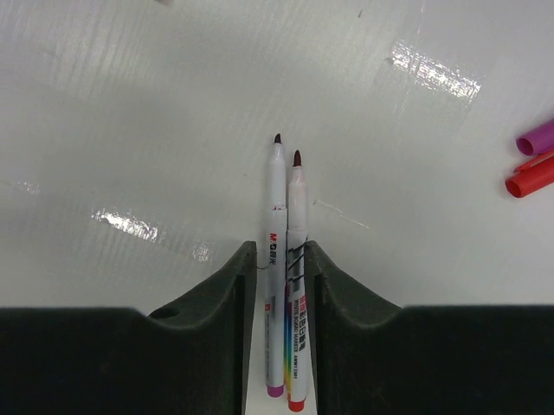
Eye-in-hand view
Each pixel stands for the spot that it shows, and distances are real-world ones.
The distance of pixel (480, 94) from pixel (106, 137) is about 17 centimetres.
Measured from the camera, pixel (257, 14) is 14 centimetres away.
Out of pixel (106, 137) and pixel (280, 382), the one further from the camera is pixel (280, 382).
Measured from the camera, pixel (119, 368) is 3 centimetres away.
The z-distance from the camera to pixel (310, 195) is 16 centimetres.
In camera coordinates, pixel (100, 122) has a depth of 15 centimetres.
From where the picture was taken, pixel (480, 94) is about 15 centimetres away.
